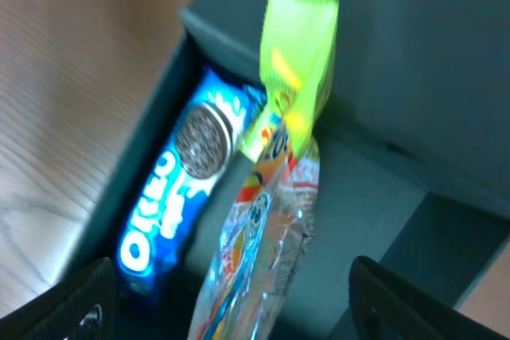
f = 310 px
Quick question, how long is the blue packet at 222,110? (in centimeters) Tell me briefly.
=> About 15.3cm, I think.
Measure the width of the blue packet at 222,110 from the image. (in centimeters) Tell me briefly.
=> roughly 4.0cm
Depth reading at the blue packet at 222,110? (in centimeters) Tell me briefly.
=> The depth is 18.5cm.
